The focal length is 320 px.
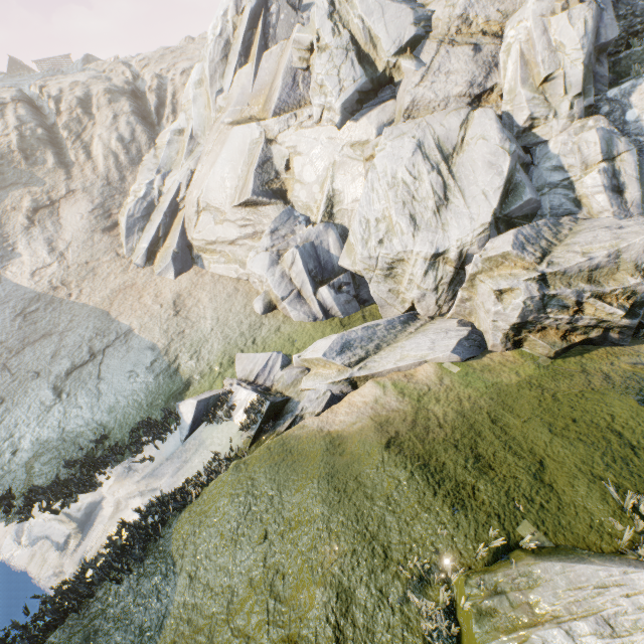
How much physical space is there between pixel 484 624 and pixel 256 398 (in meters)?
6.55

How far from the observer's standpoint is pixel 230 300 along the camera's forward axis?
13.3 m

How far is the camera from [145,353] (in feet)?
39.5

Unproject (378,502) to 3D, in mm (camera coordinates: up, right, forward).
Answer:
(-2980, 938, 5312)

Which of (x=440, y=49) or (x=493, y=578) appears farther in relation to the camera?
(x=440, y=49)

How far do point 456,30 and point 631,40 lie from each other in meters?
5.06

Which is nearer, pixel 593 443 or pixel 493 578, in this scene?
pixel 493 578

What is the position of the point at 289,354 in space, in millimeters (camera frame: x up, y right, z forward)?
(-1059, -1059, 10430)

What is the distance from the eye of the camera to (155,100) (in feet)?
82.5

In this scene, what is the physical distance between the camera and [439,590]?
13.5 ft

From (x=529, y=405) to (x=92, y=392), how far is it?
42.4ft

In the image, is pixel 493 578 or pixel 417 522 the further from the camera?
pixel 417 522

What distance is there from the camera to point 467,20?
431 inches

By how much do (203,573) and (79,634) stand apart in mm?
2325

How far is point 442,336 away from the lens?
8.38 metres

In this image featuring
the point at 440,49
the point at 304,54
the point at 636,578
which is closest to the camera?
the point at 636,578

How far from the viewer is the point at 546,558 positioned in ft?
12.6

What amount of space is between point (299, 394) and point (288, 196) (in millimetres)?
8734

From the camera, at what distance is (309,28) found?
13.9 meters

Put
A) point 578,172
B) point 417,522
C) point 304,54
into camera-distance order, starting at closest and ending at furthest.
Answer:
1. point 417,522
2. point 578,172
3. point 304,54

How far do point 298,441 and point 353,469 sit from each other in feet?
5.20

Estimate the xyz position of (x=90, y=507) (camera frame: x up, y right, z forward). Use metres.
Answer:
(-4.62, -5.77, 8.01)

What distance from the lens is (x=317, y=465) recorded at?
250 inches
